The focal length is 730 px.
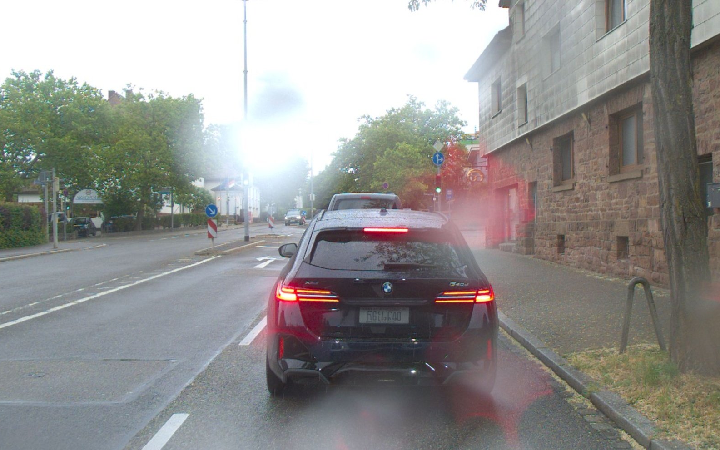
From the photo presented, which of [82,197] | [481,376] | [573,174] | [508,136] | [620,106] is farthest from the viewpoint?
[82,197]

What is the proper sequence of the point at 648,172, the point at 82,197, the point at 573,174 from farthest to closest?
the point at 82,197 → the point at 573,174 → the point at 648,172

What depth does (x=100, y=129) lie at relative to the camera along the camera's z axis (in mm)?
58289

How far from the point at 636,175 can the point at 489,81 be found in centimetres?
1244

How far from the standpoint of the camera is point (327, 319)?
5305 millimetres

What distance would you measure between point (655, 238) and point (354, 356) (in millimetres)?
9189

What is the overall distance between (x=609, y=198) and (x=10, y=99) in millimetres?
49478

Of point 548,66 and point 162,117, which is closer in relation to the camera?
point 548,66

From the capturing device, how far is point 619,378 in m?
6.14

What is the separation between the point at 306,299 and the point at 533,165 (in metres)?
16.8

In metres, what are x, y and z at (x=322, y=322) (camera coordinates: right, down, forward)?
(-0.27, 0.67, 5.32)

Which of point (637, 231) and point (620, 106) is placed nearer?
point (637, 231)

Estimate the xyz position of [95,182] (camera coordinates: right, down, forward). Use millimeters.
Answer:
(-21886, -3353, 61468)

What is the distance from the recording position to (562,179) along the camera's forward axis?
18.9m

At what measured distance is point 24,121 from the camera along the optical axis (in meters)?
53.8

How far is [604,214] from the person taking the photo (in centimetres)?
1542

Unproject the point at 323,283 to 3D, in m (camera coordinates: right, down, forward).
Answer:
(-0.26, 0.40, 5.36)

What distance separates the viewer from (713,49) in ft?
35.7

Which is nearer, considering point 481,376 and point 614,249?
point 481,376

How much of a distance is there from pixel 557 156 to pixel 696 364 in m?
13.9

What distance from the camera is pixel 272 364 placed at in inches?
209

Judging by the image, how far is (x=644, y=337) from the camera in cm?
788

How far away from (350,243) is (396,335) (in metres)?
0.71
